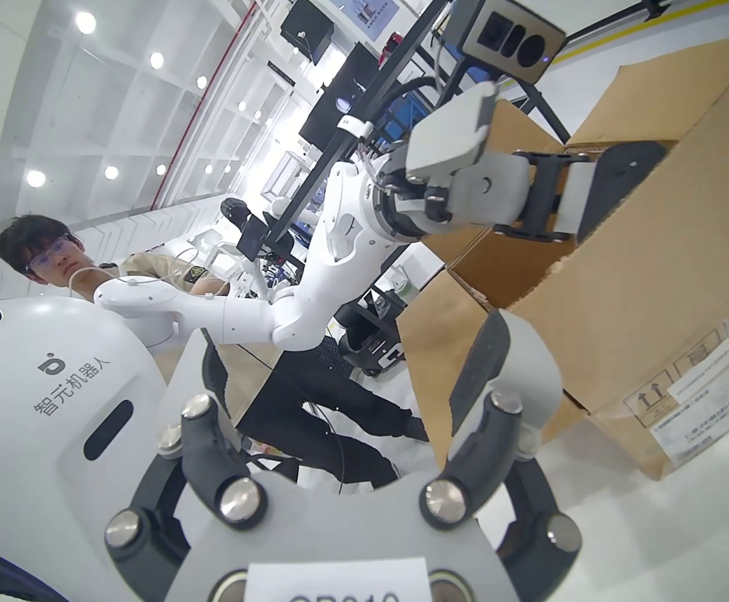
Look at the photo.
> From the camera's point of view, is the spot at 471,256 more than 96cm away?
no
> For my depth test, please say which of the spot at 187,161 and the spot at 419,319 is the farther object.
the spot at 187,161
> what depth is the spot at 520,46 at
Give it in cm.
14.4cm
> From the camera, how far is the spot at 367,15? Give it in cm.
293.3cm
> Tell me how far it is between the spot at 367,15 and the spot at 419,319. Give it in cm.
418.1cm
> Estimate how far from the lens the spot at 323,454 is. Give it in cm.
97.3cm
